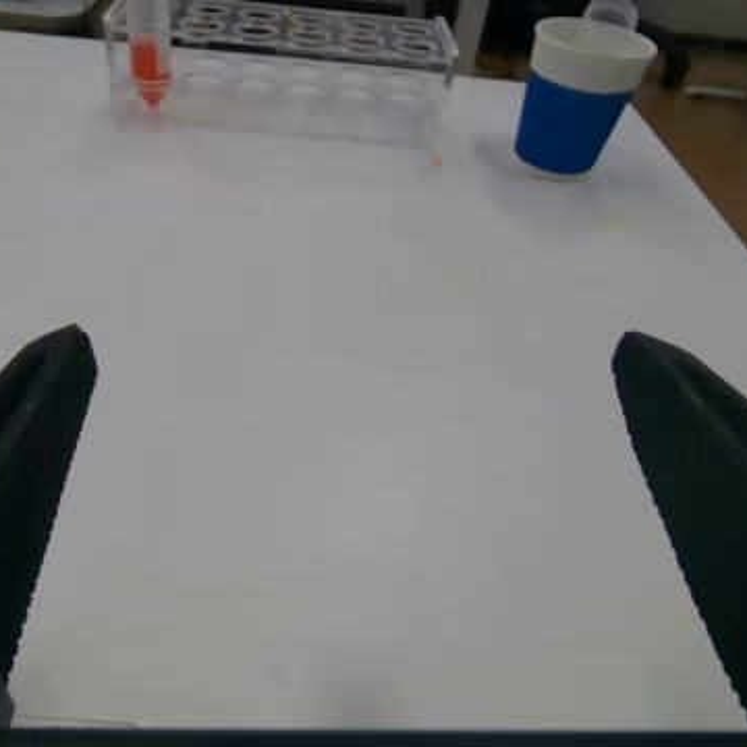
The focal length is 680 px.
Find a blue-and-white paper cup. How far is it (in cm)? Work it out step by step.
Location: (588, 61)
Endpoints: (526, 87), (624, 109)
Span in pixels = sqrt((624 - 526)^2 + (109 - 87)^2) = 100 px
Real span ≈ 6.5 cm
Depth = focal length * real span / span in pixels = 680 * 6.5 / 100 = 44.2 cm
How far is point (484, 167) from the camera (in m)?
0.496
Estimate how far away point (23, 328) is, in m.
0.332
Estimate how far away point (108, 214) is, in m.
0.412
